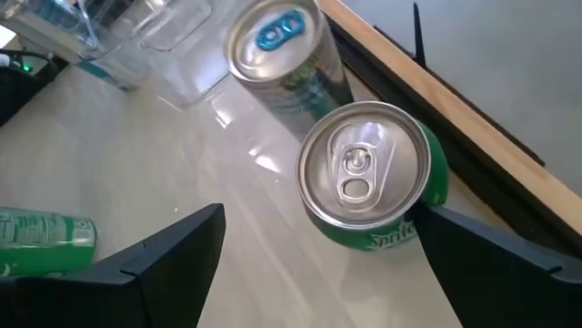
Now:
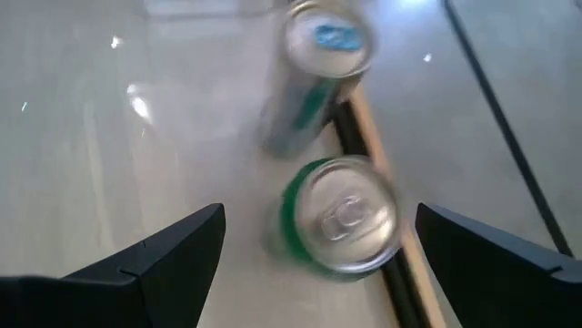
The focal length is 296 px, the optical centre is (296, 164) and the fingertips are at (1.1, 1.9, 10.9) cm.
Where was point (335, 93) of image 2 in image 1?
[318, 68]
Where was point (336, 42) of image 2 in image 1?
[282, 34]
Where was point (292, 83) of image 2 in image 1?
[268, 101]
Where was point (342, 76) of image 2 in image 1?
[308, 56]
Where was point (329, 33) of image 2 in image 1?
[267, 34]
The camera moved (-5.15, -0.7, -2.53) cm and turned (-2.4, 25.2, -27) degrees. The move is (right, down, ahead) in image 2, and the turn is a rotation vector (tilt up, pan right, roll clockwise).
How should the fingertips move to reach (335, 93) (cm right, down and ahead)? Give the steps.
Match in image 1: (318, 68)
Lens distortion: small
Corrected for the turn = (318, 68) rotated by (2.4, -25.2, 27) degrees = (235, 41)
Shift in x = 235 − 335 = -100 px
Pixels from centre = 235 − 296 = -61 px
Depth = (focal length × move right − pixels from centre × move ahead) ÷ shift = (296 × (-5.15) − (-61) × (-2.53)) ÷ (-100) = (-1524.4 − 154.33) ÷ (-100) = -1678.73 ÷ (-100) = 16.8 cm
Right of the camera = (x − centre x) × depth ÷ focal length = (335 − 296) × 16.8 ÷ 296 = 2.2 cm
Down from the camera = (y − centre y) × depth ÷ focal length = (93 − 164) × 16.8 ÷ 296 = -4.0 cm
From the fingertips = (right, down, depth) − fingertips = (2.2, -4.0, 16.8) − (1.1, 1.9, 10.9) = (1.1, -5.9, 5.9) cm
Between the fingers? no
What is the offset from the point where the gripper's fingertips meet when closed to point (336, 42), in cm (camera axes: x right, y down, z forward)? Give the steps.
Match in image 1: (282, 34)
Lens distortion: small
Corrected for the turn = (282, 34) rotated by (2.4, -25.2, 27) degrees = (218, -15)
Shift in x = 218 − 336 = -118 px
Pixels from centre = 218 − 296 = -78 px
Depth = (focal length × move right − pixels from centre × move ahead) ÷ shift = (296 × (-5.15) − (-78) × (-2.53)) ÷ (-118) = (-1524.4 − 197.34) ÷ (-118) = -1721.74 ÷ (-118) = 14.6 cm
Right of the camera = (x − centre x) × depth ÷ focal length = (336 − 296) × 14.6 ÷ 296 = 2.0 cm
Down from the camera = (y − centre y) × depth ÷ focal length = (42 − 164) × 14.6 ÷ 296 = -6.0 cm
From the fingertips = (right, down, depth) − fingertips = (2.0, -6.0, 14.6) − (1.1, 1.9, 10.9) = (0.9, -7.9, 3.7) cm
Between the fingers? no
